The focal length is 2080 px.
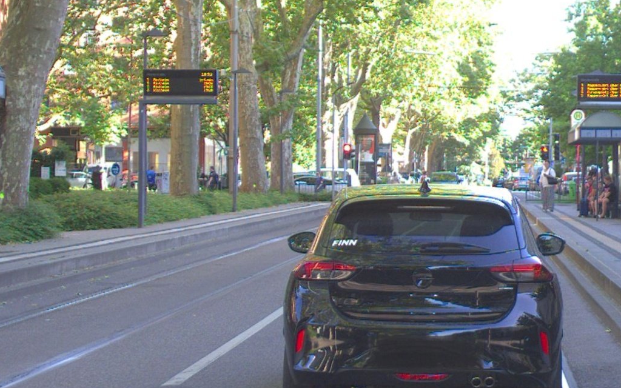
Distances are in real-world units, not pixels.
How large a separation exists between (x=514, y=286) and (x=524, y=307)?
0.49 ft

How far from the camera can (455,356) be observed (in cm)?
1172

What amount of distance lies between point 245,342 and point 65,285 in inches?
330

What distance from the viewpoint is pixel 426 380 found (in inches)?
459

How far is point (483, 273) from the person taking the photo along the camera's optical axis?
1175cm

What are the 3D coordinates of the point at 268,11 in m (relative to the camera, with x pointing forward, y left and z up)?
(79.65, 1.59, 6.94)

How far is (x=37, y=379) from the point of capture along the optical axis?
15.3m

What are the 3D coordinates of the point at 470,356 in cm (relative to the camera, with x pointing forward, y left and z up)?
(1171, -90, -91)

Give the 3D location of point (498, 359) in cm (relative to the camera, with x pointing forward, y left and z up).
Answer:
(1170, -106, -93)

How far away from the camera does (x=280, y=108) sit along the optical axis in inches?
3146

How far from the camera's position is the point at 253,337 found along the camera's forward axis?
18.7 m

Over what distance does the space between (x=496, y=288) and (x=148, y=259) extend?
2072cm

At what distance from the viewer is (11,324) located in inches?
819

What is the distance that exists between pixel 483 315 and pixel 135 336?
7.98 meters

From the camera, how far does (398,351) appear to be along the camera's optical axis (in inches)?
460

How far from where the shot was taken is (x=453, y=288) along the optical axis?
11.8m

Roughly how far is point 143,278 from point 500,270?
17.8 metres

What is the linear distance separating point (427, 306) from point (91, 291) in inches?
576
